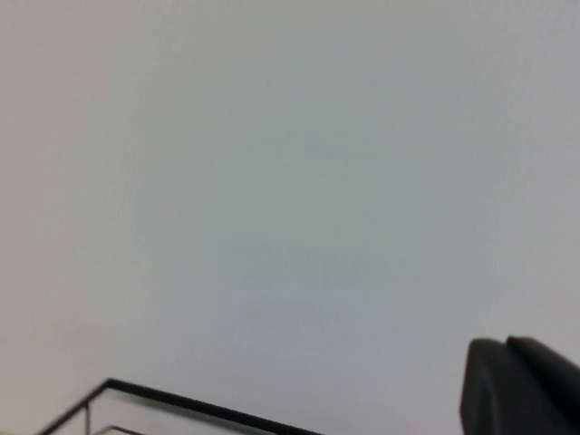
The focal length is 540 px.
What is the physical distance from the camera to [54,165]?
0.52 m

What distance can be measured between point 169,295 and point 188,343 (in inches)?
2.03

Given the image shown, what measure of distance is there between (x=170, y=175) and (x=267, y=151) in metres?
0.10

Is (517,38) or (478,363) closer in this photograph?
(478,363)

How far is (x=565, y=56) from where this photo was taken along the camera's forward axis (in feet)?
1.25

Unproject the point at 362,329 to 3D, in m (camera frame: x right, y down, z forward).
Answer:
(0.072, 0.096, 0.493)

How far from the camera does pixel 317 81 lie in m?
0.43

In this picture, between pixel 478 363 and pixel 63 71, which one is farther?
pixel 63 71

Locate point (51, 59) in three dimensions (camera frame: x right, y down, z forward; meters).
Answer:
(-0.204, -0.145, 0.485)

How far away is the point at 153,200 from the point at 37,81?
0.483 feet

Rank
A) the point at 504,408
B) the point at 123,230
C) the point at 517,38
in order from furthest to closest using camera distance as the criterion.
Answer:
the point at 123,230, the point at 517,38, the point at 504,408

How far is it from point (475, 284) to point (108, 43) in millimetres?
370

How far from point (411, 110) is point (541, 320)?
20.0 centimetres

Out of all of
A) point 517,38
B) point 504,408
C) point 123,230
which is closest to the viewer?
point 504,408

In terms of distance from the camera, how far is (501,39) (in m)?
0.39

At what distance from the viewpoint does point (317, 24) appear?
1.362 ft

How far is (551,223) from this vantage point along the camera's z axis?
1.387 ft

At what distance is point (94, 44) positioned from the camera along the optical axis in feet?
1.55

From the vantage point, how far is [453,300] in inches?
18.28

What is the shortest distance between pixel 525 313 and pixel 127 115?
37.7 cm

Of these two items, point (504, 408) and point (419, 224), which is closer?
point (504, 408)

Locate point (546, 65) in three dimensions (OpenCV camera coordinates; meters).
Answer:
(0.186, -0.111, 0.387)

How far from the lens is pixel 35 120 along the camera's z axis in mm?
510
